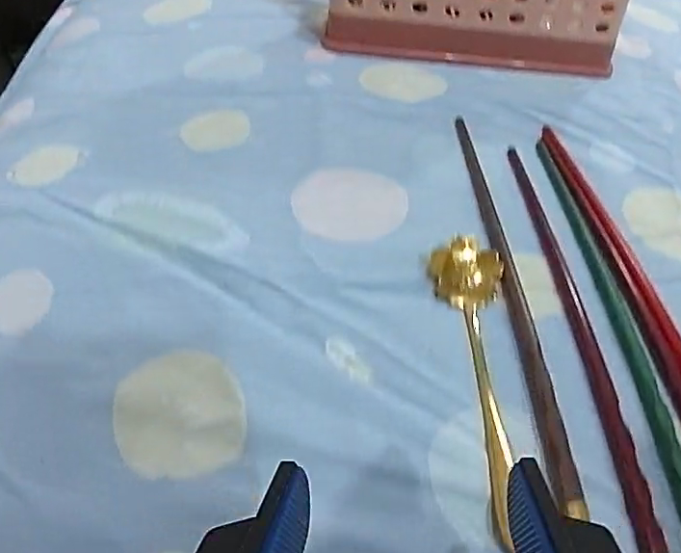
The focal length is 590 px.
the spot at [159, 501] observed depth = 163 mm
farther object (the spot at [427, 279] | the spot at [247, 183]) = The spot at [247, 183]
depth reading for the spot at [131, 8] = 404 mm
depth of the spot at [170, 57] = 343 mm
